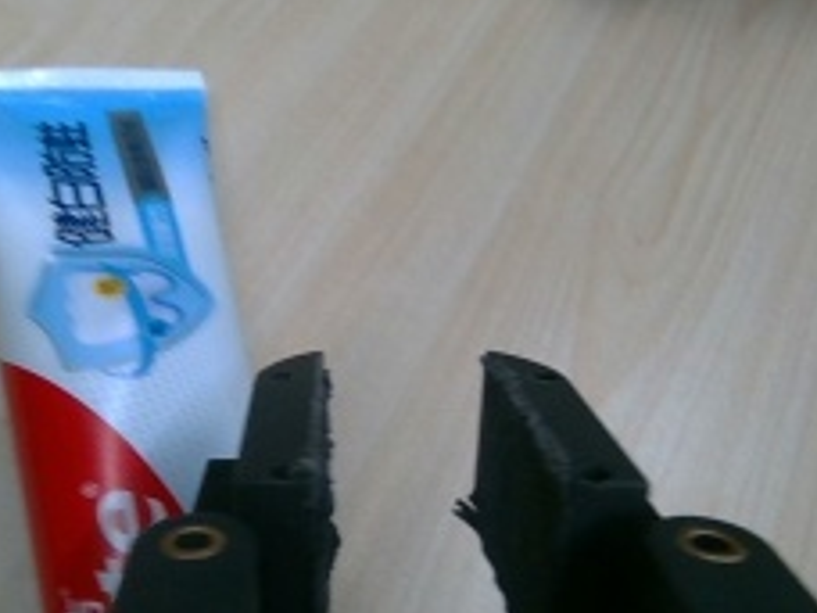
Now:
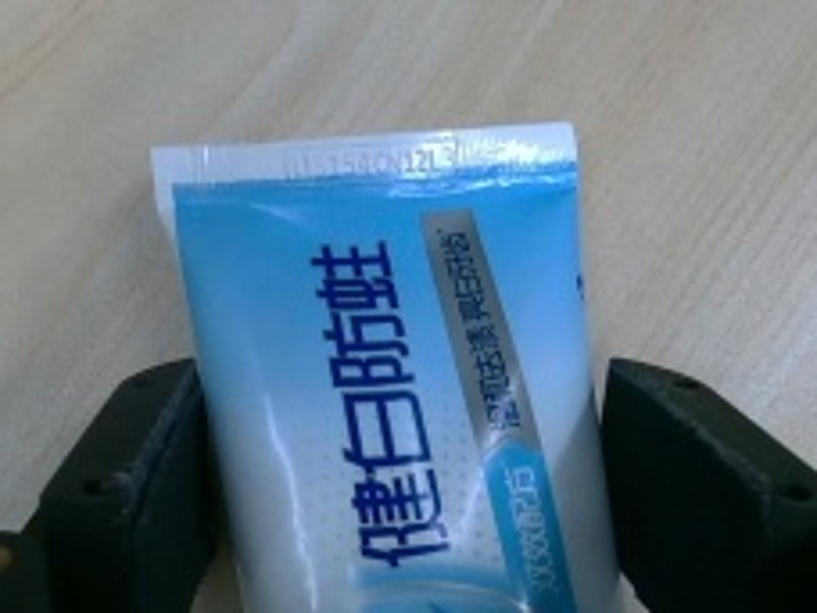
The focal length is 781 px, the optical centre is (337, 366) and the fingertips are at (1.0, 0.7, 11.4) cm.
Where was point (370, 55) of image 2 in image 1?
[81, 46]
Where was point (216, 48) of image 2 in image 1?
out of view
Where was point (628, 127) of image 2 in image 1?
[243, 85]
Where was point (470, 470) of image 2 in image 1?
[129, 211]
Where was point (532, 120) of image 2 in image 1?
[176, 68]
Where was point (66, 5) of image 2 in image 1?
out of view
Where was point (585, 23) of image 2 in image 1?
[215, 34]
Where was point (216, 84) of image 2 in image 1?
out of view
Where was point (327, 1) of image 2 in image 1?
[54, 19]
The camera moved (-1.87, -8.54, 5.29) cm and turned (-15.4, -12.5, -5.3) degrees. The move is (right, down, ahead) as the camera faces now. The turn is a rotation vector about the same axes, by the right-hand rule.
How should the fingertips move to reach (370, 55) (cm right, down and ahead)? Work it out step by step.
Match in image 1: (81, 46)
Lens distortion: small
Corrected for the turn = (81, 46) rotated by (15.4, 12.5, 5.3) degrees = (278, -232)
Shift in y = -232 - 55 = -287 px
Pixels from centre = -232 - 366 = -598 px
Depth = (focal length * move down - pixels from centre * move ahead) / shift = (781 * (-8.54) - (-598) * 5.29) / (-287) = (-6669.74 - (-3163.42)) / (-287) = -3506.32 / (-287) = 12.2 cm
Right of the camera = (x - centre x) * depth / focal length = (370 - 337) * 12.2 / 781 = 0.5 cm
Down from the camera = (y - centre y) * depth / focal length = (55 - 366) * 12.2 / 781 = -4.9 cm
From the fingertips = (right, down, depth) - fingertips = (0.5, -4.9, 12.2) - (1.0, 0.7, 11.4) = (-0.5, -5.6, 0.8) cm
If I closed now, would that point be between the fingertips? no
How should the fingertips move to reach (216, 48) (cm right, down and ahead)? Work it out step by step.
Match in image 1: out of view, so can't triangulate
Estimated depth ~ 12.0 cm
Right of the camera = (x - centre x) * depth / focal length = (216 - 337) * 12.0 / 781 = -1.9 cm
Down from the camera = (y - centre y) * depth / focal length = (48 - 366) * 12.0 / 781 = -4.9 cm
From the fingertips = (right, down, depth) - fingertips = (-1.9, -4.9, 12.0) - (1.0, 0.7, 11.4) = (-2.9, -5.6, 0.6) cm
If I closed now, would that point be between the fingertips? no
